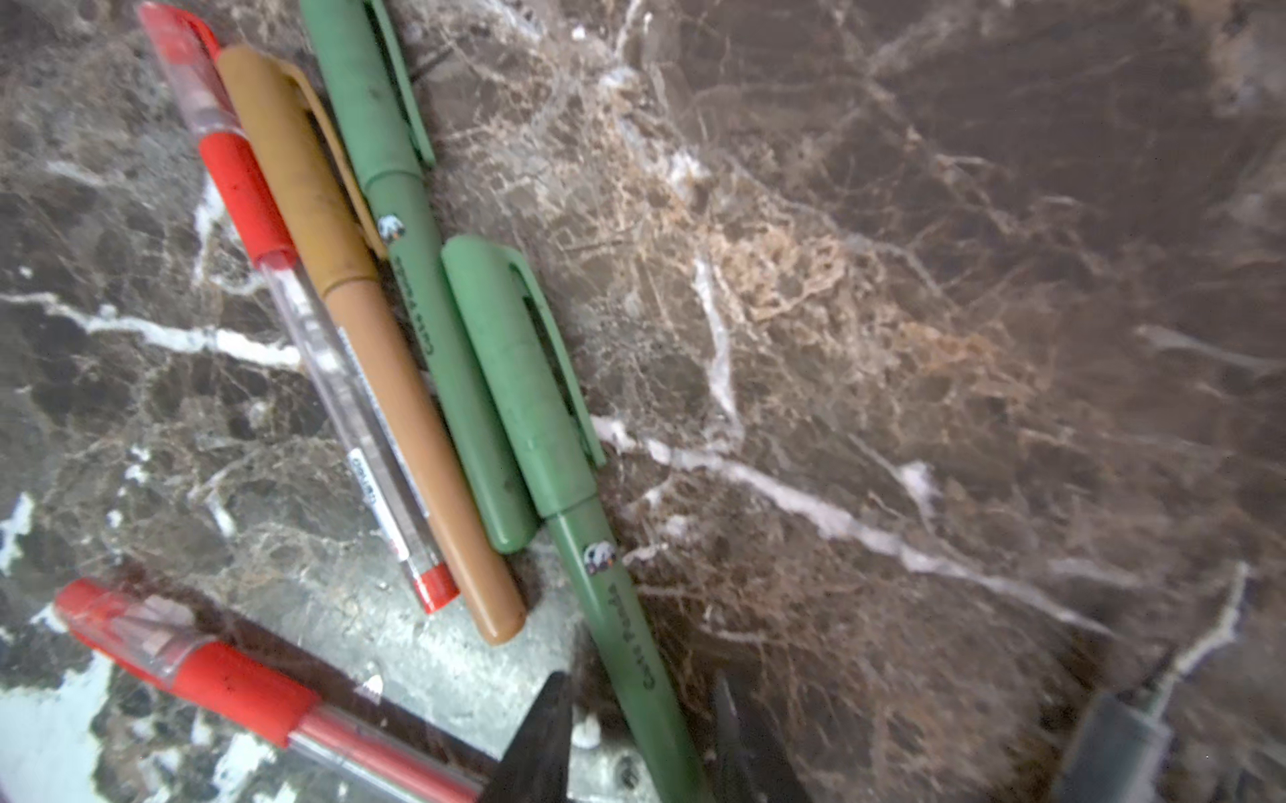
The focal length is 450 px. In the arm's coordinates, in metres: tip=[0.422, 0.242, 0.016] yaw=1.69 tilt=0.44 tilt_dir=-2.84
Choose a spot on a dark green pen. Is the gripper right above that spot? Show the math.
Dark green pen: pixel (368, 85)
Where the gripper would land: (661, 662)
Error right in the picture: about -0.065 m
Error up in the picture: about 0.115 m
Picture right, in the arm's axes = (cos(yaw), sin(yaw)) = (cos(1.69), sin(1.69)) = (-0.119, 0.993)
Picture up, in the arm's axes = (-sin(yaw), cos(yaw)) = (-0.993, -0.119)
Move = error right * picture right + error up * picture up = -0.065 * (-0.119, 0.993) + 0.115 * (-0.993, -0.119) = (-0.106, -0.078) m
Target = tip + move = (0.422, 0.242) + (-0.106, -0.078) = (0.316, 0.164) m
Length of the move = sqrt((-0.106)^2 + (-0.078)^2) = 0.132 m
Lined up (within 0.02 m)? 0.132 >= 0.02, so no
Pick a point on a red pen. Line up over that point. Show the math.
Red pen: pixel (145, 634)
Where the gripper would land: (661, 662)
Error right in the picture: about -0.121 m
Error up in the picture: about -0.001 m
Picture right, in the arm's axes = (cos(yaw), sin(yaw)) = (cos(1.69), sin(1.69)) = (-0.119, 0.993)
Picture up, in the arm's axes = (-sin(yaw), cos(yaw)) = (-0.993, -0.119)
Move = error right * picture right + error up * picture up = -0.121 * (-0.119, 0.993) + (-0.001) * (-0.993, -0.119) = (0.015, -0.120) m
Target = tip + move = (0.422, 0.242) + (0.015, -0.120) = (0.437, 0.122) m
Length of the move = sqrt(0.015^2 + (-0.120)^2) = 0.121 m
Lined up before moving (within 0.02 m)? 0.121 >= 0.02, so no
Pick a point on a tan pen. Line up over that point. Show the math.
Tan pen: pixel (274, 98)
Where the gripper would land: (661, 662)
Error right in the picture: about -0.087 m
Error up in the picture: about 0.113 m
Picture right, in the arm's axes = (cos(yaw), sin(yaw)) = (cos(1.69), sin(1.69)) = (-0.119, 0.993)
Picture up, in the arm's axes = (-sin(yaw), cos(yaw)) = (-0.993, -0.119)
Move = error right * picture right + error up * picture up = -0.087 * (-0.119, 0.993) + 0.113 * (-0.993, -0.119) = (-0.102, -0.100) m
Target = tip + move = (0.422, 0.242) + (-0.102, -0.100) = (0.320, 0.142) m
Length of the move = sqrt((-0.102)^2 + (-0.100)^2) = 0.143 m
Lined up before moving (within 0.02 m)? 0.143 >= 0.02, so no
